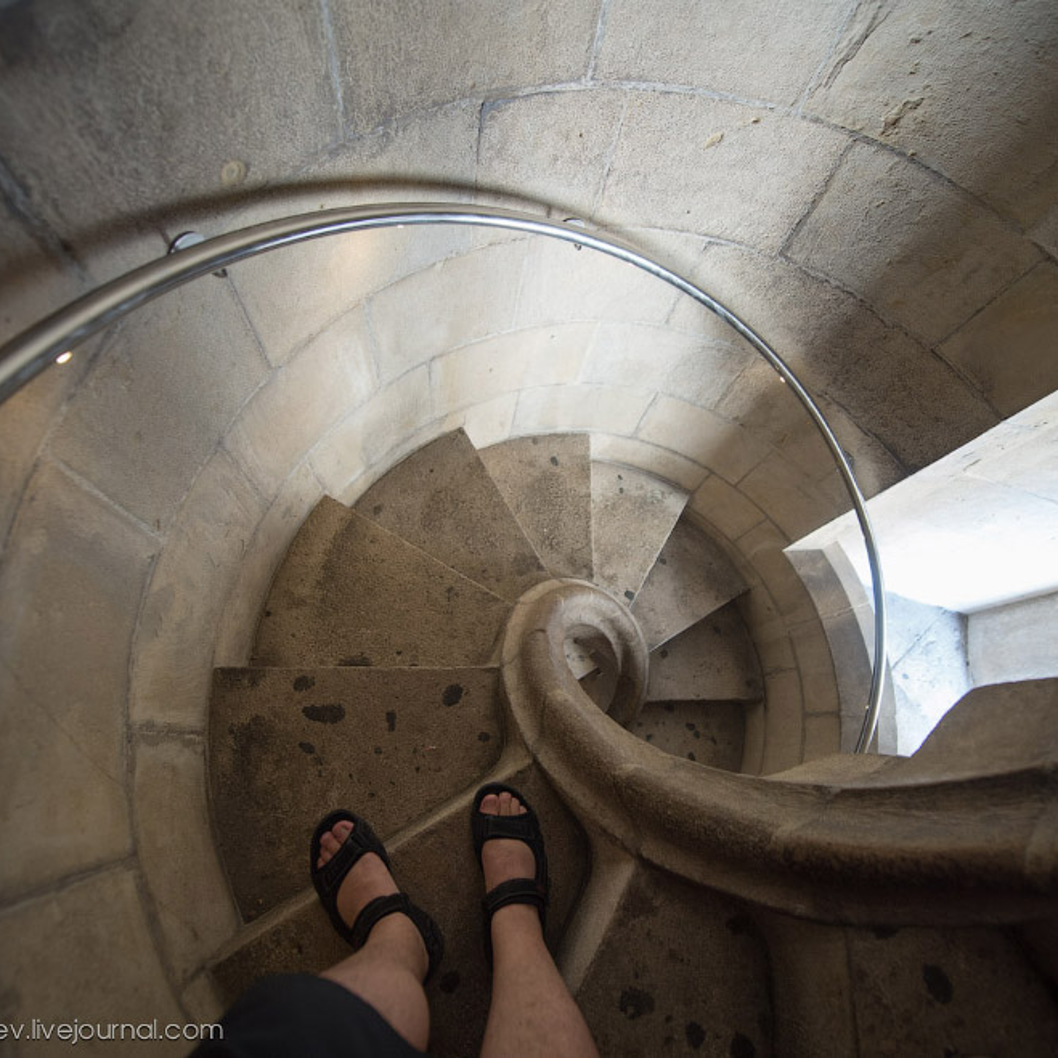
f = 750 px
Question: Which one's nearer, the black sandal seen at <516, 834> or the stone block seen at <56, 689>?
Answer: the stone block

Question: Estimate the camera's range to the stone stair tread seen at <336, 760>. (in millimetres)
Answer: 1191 millimetres

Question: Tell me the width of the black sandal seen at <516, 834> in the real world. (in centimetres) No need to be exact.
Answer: 10 centimetres

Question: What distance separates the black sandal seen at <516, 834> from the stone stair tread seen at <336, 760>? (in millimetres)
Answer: 321 millimetres

